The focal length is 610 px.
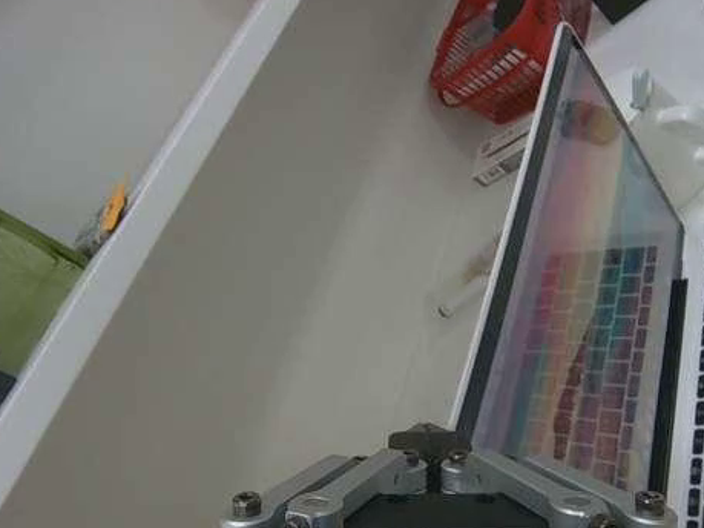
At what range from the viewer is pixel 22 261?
38.4 centimetres

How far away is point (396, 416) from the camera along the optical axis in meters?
0.65

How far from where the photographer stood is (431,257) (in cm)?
74.6

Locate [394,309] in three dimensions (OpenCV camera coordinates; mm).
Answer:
(50, 53, 692)

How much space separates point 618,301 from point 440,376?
0.30m

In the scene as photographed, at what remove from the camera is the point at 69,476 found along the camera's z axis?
1.540 ft

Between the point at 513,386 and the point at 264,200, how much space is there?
0.43 metres

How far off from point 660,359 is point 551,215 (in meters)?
0.16

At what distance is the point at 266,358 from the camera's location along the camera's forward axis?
588mm

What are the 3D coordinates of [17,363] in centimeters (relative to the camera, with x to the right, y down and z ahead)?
(-19.8, 5.9, 36.8)

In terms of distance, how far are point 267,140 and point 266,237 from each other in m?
0.11

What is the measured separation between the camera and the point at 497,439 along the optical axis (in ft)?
0.81

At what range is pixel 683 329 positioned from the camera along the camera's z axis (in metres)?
0.40

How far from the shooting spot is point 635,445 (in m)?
0.34

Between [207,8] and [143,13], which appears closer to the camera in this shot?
[143,13]

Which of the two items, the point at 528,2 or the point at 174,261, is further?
the point at 528,2

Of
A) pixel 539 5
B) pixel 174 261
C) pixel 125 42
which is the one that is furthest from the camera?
pixel 539 5

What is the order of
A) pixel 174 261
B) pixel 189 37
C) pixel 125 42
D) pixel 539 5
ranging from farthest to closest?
1. pixel 539 5
2. pixel 189 37
3. pixel 125 42
4. pixel 174 261

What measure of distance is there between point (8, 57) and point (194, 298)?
0.25 meters

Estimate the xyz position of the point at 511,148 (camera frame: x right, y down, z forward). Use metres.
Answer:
(0.192, -0.139, 0.725)

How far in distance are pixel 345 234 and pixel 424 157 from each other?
6.99 inches

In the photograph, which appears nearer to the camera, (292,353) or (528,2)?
(292,353)

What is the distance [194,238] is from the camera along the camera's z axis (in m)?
0.58
